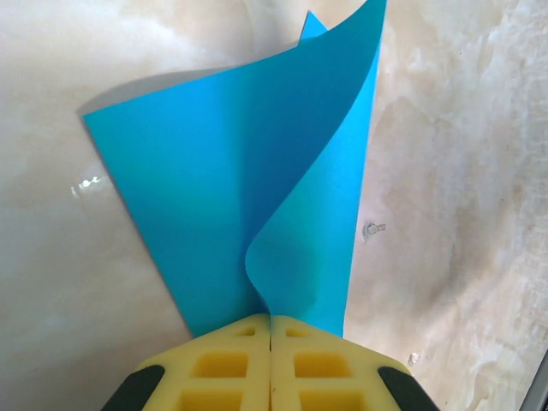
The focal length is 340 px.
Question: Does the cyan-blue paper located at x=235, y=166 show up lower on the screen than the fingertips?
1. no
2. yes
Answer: 1.

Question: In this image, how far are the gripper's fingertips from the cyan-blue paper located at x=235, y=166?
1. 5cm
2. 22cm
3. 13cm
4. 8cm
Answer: 1.

